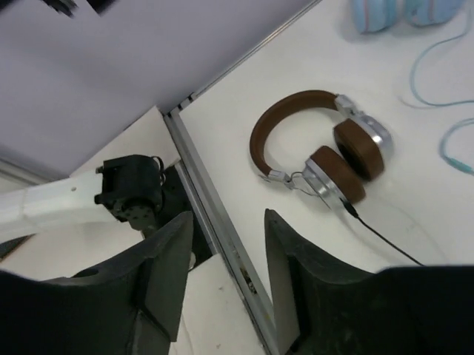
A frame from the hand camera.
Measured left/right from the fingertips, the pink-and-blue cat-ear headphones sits 0.203 metres right.
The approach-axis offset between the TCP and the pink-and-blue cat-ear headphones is 0.372 metres.
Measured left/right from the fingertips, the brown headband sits 0.117 metres right.
